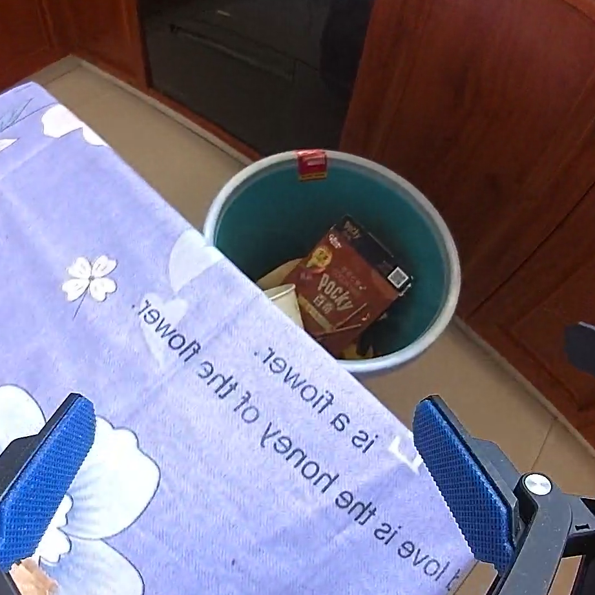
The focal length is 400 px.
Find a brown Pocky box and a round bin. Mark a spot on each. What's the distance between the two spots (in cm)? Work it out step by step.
Brown Pocky box: at (344, 285), depth ≈ 41.5 cm
Round bin: at (448, 285), depth ≈ 32.6 cm
Gap in the image plane ≈ 7.7 cm
Depth gap = 41.5 - 32.6 = 8.9 cm
Distance = sqrt(gap in the image plane^2 + depth gap^2) = sqrt(7.7^2 + 8.9^2) = 11.8 cm
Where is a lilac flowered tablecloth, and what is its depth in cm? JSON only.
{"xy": [5, 291], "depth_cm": 24.1}
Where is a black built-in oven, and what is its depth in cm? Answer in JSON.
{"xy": [257, 0], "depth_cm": 54.2}
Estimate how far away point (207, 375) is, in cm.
22.2
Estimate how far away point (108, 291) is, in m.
0.246
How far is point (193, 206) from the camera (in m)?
0.902
